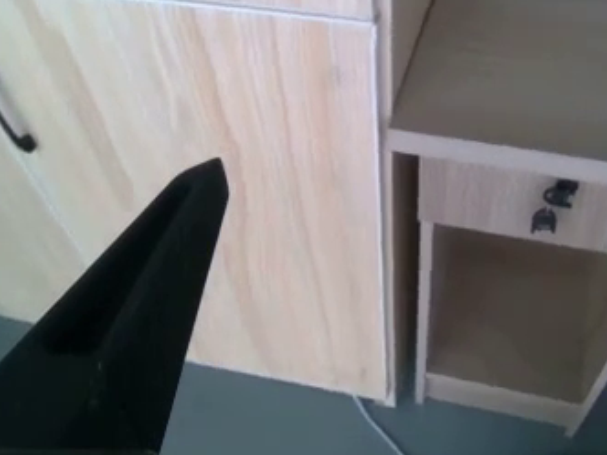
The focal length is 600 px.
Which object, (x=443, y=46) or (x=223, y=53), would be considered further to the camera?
(x=443, y=46)

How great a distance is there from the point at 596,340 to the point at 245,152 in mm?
625

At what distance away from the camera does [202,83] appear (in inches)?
22.95

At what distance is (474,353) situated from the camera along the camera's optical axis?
103.2 centimetres

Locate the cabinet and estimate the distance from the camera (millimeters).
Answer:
(178, 99), 611 millimeters

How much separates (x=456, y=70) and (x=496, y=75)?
1.65 inches

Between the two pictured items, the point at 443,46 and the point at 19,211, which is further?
the point at 19,211

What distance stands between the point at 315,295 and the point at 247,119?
31.1 centimetres

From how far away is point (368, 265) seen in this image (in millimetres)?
738

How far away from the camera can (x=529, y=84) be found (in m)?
0.575

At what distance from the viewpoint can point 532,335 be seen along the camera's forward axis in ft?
3.386

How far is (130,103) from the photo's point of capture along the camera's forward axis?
0.638 metres

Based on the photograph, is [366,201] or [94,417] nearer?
[94,417]

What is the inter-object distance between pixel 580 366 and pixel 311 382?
0.470m

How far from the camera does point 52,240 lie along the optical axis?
0.935 m

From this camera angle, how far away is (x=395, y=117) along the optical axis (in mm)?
566

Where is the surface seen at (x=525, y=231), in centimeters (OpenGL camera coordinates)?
(24.0, -0.6, -61.5)

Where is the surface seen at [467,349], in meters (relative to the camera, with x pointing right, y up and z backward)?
(0.294, -0.220, -1.037)
